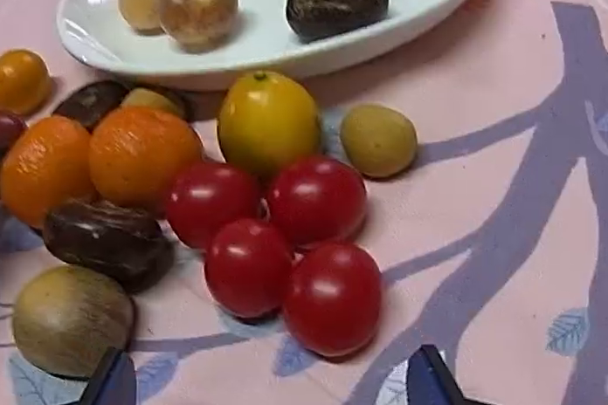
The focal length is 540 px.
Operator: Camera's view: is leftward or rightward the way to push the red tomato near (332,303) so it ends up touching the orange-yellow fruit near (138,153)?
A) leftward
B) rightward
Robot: A)
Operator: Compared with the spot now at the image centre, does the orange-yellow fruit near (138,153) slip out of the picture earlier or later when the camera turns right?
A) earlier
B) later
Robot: A)
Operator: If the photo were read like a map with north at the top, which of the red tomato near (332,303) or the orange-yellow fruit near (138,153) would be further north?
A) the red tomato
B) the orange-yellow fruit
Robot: B)
